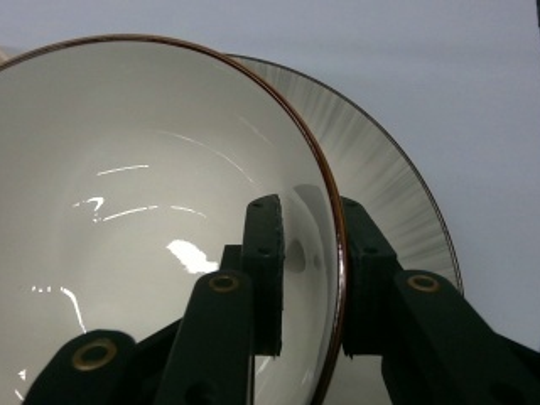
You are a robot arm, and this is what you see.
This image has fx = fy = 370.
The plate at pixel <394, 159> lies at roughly 12.7 cm from the camera.
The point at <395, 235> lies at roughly 12.8 cm from the camera.
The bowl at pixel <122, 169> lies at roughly 12.7 cm from the camera.
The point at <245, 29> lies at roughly 18.1 cm from the camera.
